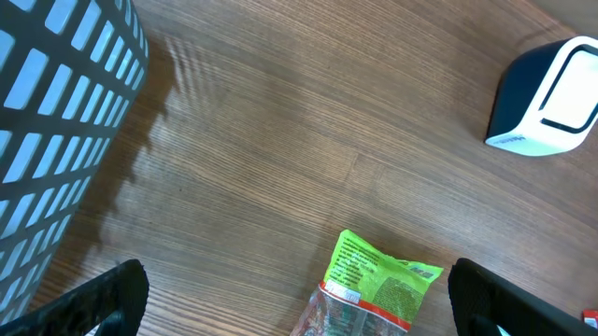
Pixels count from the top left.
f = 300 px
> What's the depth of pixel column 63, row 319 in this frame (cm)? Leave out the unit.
6.3
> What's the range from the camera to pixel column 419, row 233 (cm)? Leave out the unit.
37.3
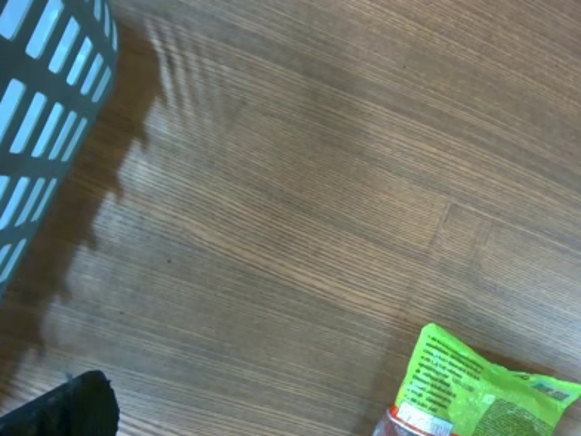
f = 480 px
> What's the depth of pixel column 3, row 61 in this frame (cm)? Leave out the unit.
18.3
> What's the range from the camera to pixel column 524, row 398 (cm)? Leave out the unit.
32.7
